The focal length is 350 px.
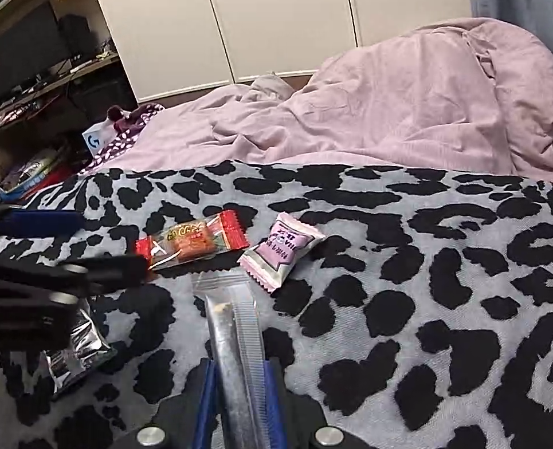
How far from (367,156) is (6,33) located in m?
2.132

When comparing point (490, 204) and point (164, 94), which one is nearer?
point (490, 204)

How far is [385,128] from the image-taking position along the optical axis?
62.7 centimetres

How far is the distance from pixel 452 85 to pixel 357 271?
1.832 ft

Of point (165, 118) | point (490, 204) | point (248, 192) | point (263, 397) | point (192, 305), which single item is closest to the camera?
point (263, 397)

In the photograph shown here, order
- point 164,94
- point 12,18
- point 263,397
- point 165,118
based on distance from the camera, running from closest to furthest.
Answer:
point 263,397, point 165,118, point 164,94, point 12,18

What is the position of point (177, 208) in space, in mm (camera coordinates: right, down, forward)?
(-72, -13, 252)

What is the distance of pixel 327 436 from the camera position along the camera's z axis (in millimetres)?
72

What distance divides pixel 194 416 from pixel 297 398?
29 mm

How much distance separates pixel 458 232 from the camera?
0.186 meters

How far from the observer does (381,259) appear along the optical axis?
0.182 meters

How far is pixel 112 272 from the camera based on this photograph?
14.9cm

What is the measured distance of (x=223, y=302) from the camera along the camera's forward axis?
0.127 meters

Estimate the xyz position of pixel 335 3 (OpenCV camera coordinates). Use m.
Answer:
(0.203, -0.715, 0.959)

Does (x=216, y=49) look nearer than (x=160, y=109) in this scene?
Yes

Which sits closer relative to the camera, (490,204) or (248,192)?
(490,204)

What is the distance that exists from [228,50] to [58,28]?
0.995 metres

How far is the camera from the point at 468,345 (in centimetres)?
13.2

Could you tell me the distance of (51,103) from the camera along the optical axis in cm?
139.8

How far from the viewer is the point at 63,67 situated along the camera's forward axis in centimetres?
164.2

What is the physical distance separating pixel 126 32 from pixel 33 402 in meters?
1.406

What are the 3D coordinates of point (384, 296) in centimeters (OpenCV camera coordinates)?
(5.3, 3.3, 16.2)

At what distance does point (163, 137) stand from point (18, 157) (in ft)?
6.744
